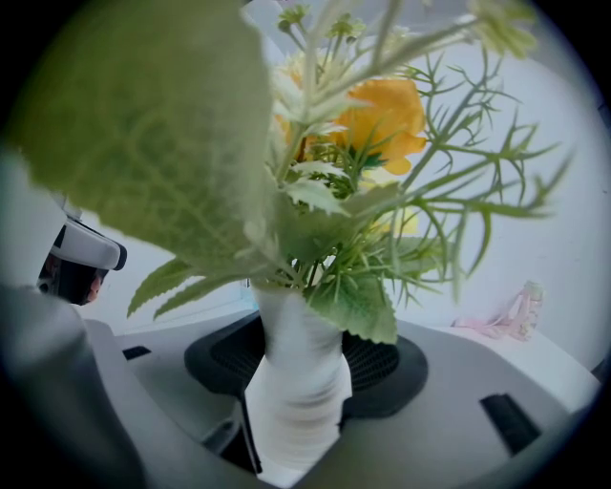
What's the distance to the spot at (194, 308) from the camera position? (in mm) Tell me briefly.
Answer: The camera sees the spot at (194, 308) at a depth of 412mm.
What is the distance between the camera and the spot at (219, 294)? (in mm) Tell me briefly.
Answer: The depth of the spot at (219, 294) is 504mm.
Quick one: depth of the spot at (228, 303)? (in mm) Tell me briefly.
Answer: The spot at (228, 303) has a depth from the camera of 534mm.
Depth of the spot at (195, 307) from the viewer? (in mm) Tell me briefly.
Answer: The spot at (195, 307) lies at roughly 416mm from the camera.
